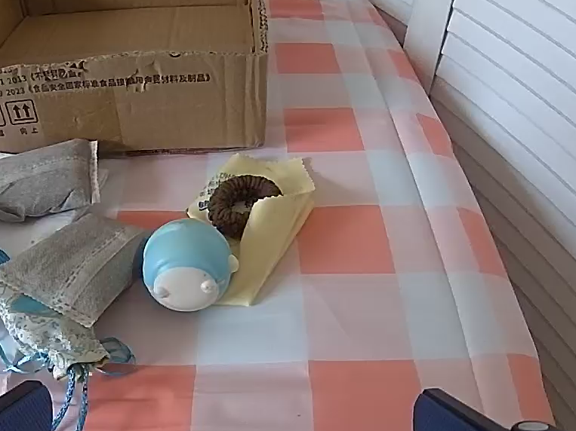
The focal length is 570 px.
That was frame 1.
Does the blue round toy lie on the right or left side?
left
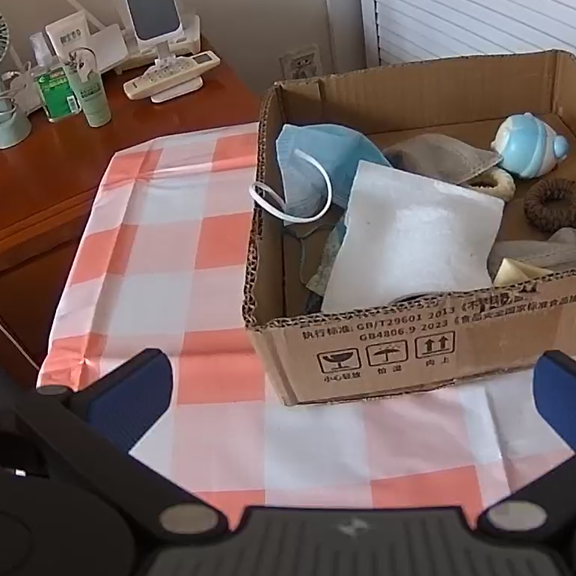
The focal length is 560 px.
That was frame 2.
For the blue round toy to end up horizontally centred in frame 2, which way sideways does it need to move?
left
